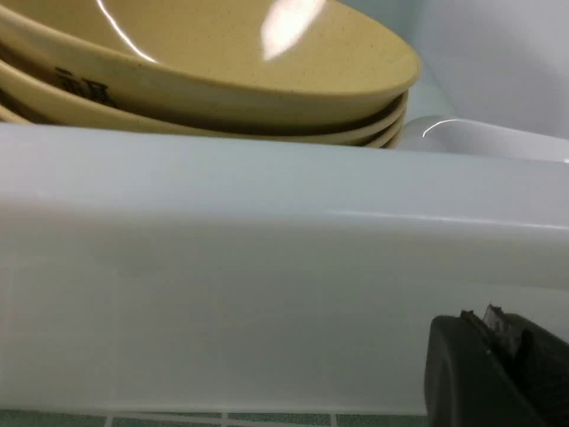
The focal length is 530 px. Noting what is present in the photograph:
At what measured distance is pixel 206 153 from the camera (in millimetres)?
126

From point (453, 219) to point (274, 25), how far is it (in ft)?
0.843

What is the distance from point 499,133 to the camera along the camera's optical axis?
289 millimetres

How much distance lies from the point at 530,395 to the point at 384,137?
146 mm

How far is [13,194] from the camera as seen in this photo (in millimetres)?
112

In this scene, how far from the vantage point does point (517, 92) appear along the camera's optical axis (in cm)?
40.7

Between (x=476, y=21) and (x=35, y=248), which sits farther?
(x=476, y=21)

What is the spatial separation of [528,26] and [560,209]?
13.13 inches

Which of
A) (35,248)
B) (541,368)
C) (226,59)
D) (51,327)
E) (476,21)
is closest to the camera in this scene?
(541,368)

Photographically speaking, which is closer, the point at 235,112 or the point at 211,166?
the point at 211,166

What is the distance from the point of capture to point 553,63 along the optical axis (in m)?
0.371

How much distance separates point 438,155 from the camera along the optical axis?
0.136 metres

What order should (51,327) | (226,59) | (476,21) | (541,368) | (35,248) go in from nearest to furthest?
(541,368)
(35,248)
(51,327)
(226,59)
(476,21)

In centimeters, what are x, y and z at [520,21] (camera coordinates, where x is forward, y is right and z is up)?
(41.6, 18.0, 14.7)

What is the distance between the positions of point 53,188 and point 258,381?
0.110m

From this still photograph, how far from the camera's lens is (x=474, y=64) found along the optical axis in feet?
1.565

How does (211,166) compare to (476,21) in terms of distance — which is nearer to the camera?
(211,166)

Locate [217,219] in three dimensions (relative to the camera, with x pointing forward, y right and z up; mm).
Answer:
(116, -14, -1)

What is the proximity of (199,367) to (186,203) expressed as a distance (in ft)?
0.282

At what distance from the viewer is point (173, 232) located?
11.7 centimetres

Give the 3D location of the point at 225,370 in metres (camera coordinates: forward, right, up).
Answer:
(0.183, -0.020, -0.054)

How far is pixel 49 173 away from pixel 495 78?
405 mm

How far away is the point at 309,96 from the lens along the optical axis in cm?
17.9
